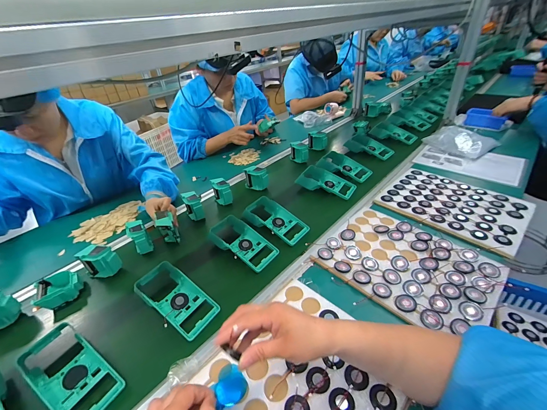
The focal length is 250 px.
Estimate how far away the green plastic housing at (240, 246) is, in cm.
63.1
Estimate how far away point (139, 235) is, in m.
0.632
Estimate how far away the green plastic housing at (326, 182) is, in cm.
83.4
